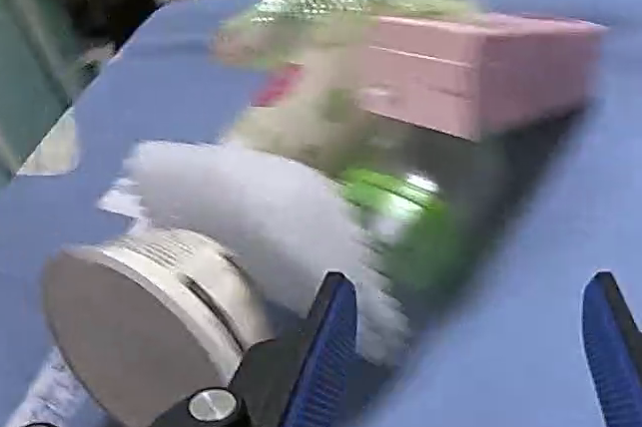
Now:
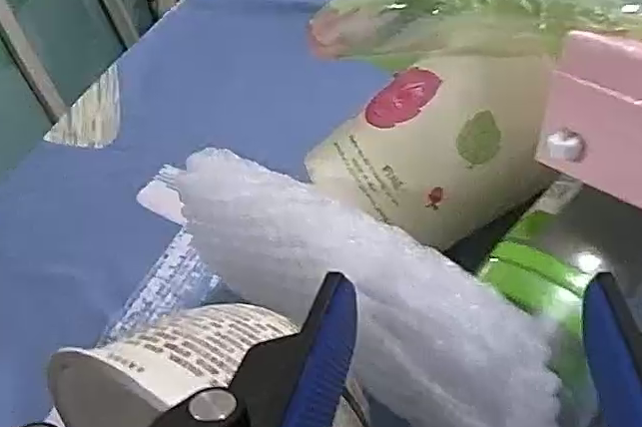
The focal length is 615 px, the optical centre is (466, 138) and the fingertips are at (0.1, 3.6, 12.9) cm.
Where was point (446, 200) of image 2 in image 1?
[316, 150]
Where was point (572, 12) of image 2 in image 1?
[385, 6]
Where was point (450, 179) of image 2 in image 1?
[318, 136]
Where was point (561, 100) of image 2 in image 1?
[373, 64]
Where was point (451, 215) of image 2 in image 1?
[321, 160]
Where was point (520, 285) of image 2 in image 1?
[364, 194]
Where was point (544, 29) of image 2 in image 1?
[362, 22]
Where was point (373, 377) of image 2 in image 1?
[273, 280]
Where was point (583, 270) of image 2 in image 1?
[413, 183]
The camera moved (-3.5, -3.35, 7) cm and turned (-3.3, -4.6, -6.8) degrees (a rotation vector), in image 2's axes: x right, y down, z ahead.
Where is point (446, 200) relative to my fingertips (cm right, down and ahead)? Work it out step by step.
In image 1: (316, 150)
Lens distortion: small
Without the rotation = (316, 150) rotated by (3.3, 4.6, 6.8) degrees = (369, 100)
Parallax in y = 100 - 200 = -100 px
Pixels from centre = 100 - 138 = -38 px
Depth = (focal length · move down - pixels from centre · move ahead) / parallax = (615 · (-3.35) - (-38) · 7) / (-100) = (-2060.25 - (-266)) / (-100) = -1794.25 / (-100) = 17.9 cm
Right of the camera = (x - centre x) · depth / focal length = (446 - 466) · 17.9 / 615 = -0.6 cm
Down from the camera = (y - centre y) · depth / focal length = (200 - 138) · 17.9 / 615 = 1.8 cm
From the fingertips = (right, down, depth) - fingertips = (-0.6, 1.8, 17.9) - (0.1, 3.6, 12.9) = (-0.7, -1.8, 5.0) cm
Is that point where the fingertips would close? no
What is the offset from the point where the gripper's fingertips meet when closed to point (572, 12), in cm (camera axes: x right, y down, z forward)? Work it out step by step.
In image 1: (385, 6)
Lens distortion: small
Without the rotation = (385, 6) rotated by (3.3, 4.6, 6.8) degrees = (452, -36)
Parallax in x = 452 - 572 = -120 px
Pixels from centre = 452 - 466 = -14 px
Depth = (focal length · move right - pixels from centre · move ahead) / parallax = (615 · (-3.5) - (-14) · 7) / (-120) = (-2152.5 - (-98)) / (-120) = -2054.5 / (-120) = 17.1 cm
Right of the camera = (x - centre x) · depth / focal length = (572 - 466) · 17.1 / 615 = 2.9 cm
Down from the camera = (y - centre y) · depth / focal length = (12 - 138) · 17.1 / 615 = -3.5 cm
From the fingertips = (right, down, depth) - fingertips = (2.9, -3.5, 17.1) - (0.1, 3.6, 12.9) = (2.8, -7.1, 4.2) cm
Is that point where the fingertips would close? no
